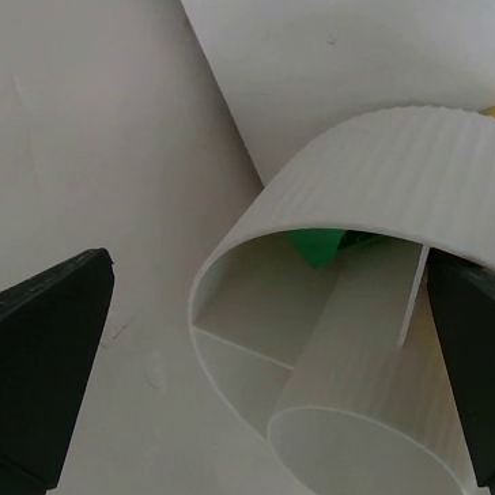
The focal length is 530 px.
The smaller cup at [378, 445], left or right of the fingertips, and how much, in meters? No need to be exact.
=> Right by 0.04 m.
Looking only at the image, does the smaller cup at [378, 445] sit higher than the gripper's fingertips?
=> No.
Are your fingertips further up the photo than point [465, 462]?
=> Yes.
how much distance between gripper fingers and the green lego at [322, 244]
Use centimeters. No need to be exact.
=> 4 cm.
